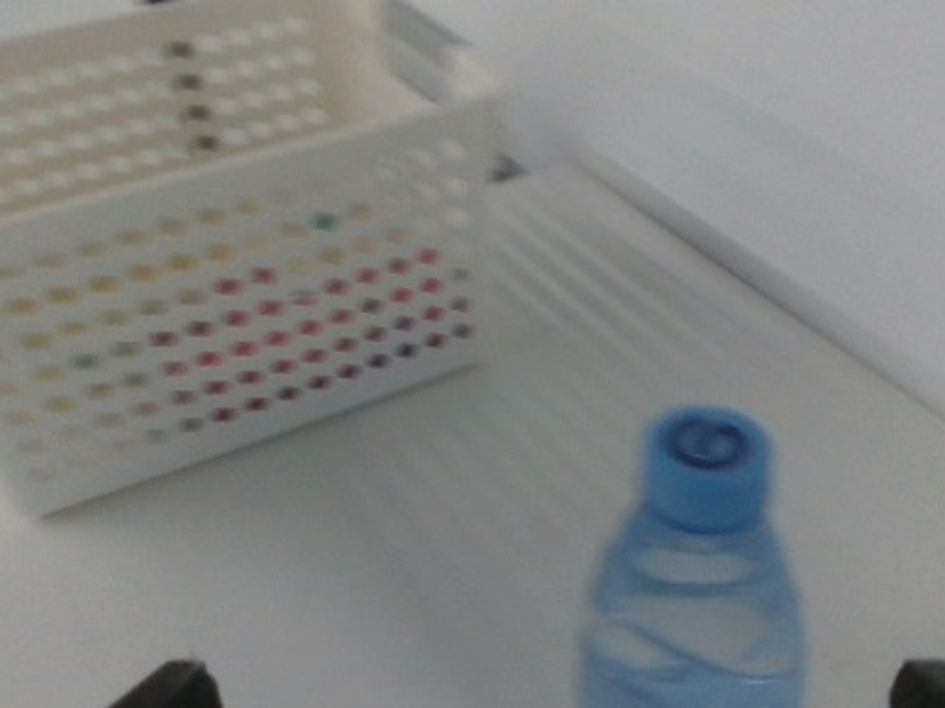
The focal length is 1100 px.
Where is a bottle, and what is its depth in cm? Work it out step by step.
Position in the image: (692, 660)
Endpoints: (582, 642), (804, 642)
Apparent span = 804 - 582 = 222 px
Physical span ≈ 6.3 cm
Distance = focal length × physical span / apparent span = 1100 × 6.3 / 222 = 31.2 cm
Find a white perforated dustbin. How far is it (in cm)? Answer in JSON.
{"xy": [184, 247], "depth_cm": 43.1}
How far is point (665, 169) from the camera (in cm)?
68.3
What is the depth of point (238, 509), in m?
0.51
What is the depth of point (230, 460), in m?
0.53
